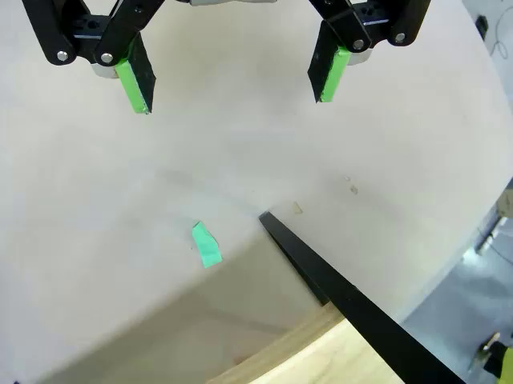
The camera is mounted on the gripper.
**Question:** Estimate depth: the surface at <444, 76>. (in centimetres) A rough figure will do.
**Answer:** Roughly 27 cm from the viewpoint.

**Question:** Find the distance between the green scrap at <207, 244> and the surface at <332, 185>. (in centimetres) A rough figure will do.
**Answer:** Straight line: 12 cm.

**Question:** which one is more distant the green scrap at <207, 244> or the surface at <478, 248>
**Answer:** The surface at <478, 248> lies farther out.

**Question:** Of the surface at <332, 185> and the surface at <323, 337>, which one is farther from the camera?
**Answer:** The surface at <332, 185> lies farther out.

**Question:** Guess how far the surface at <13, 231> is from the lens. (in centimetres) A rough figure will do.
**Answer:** Approximately 21 cm.

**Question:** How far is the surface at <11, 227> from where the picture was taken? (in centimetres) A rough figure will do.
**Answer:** Looks like 21 cm.

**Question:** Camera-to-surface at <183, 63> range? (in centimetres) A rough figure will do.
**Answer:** Roughly 22 cm from the viewpoint.

